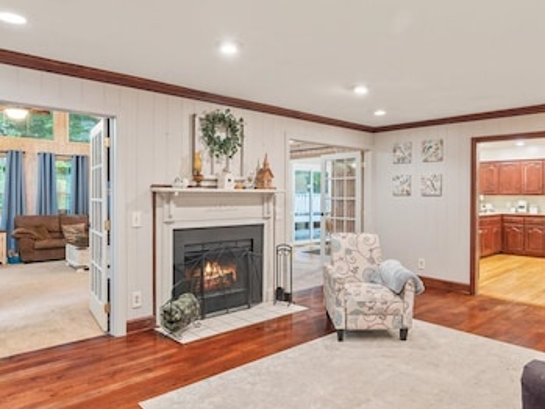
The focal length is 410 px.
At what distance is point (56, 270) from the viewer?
705 centimetres

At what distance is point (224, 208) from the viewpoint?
4441mm

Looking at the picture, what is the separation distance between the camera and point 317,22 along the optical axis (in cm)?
246

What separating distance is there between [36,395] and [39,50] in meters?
2.37

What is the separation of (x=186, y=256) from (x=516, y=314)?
358 centimetres

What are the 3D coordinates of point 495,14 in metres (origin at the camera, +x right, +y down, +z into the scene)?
(1.27, -1.08, 2.29)

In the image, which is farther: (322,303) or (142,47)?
(322,303)

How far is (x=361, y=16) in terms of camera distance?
236 cm

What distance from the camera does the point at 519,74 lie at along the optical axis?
3.42 meters

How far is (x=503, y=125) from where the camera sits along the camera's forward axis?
193 inches

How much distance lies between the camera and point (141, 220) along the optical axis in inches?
152

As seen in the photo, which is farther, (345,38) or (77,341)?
(77,341)

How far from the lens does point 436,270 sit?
219 inches

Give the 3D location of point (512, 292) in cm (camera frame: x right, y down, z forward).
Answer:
(319, 117, 535)

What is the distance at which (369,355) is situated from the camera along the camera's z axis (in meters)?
3.28

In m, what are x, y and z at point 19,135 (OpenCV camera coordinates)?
(-5.21, -1.44, 8.73)

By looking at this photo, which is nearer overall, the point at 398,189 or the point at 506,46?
the point at 506,46

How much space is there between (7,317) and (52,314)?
42cm

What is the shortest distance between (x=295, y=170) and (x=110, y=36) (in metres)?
6.65

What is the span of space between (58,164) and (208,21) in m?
7.94

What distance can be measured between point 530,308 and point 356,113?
3.05 m

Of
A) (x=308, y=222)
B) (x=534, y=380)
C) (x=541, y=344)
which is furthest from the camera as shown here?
(x=308, y=222)

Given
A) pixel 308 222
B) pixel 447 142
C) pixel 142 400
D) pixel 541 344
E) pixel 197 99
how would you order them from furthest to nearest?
pixel 308 222, pixel 447 142, pixel 197 99, pixel 541 344, pixel 142 400
